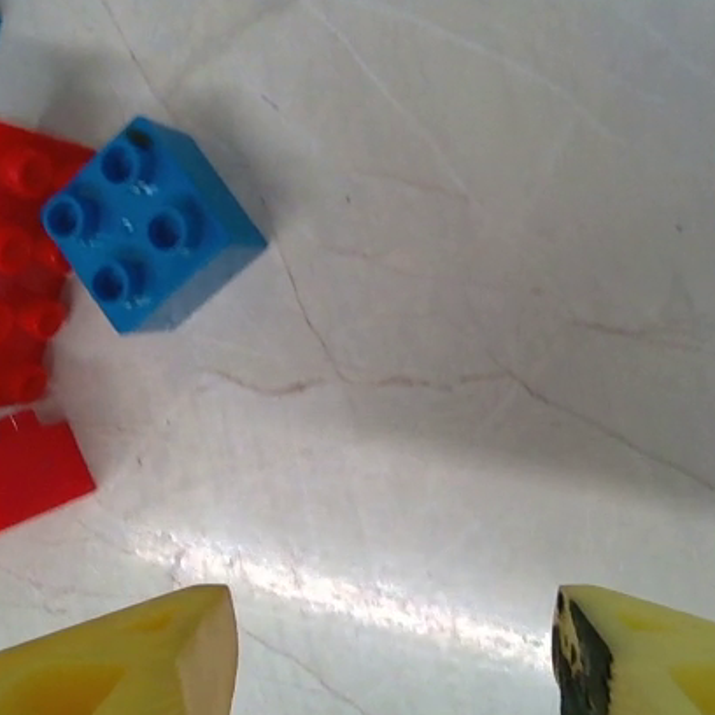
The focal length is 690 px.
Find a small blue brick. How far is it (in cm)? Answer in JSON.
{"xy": [148, 223], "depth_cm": 13.0}
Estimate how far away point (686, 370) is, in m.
0.131
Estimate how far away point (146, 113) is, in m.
0.154
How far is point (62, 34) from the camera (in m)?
0.157
